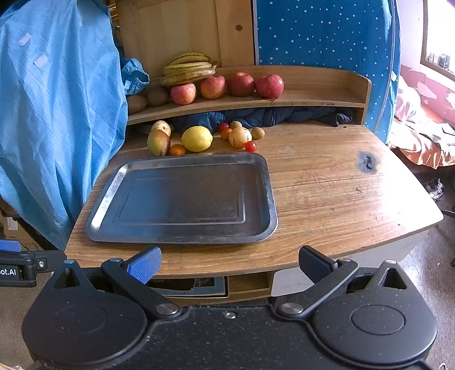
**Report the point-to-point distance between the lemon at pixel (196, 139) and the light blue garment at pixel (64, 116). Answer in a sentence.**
I get 29.0 cm.

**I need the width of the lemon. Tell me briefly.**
Probably around 5.9 cm.

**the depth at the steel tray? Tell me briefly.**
34.4 cm or so.

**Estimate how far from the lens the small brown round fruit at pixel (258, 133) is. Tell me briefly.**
45.3 cm.

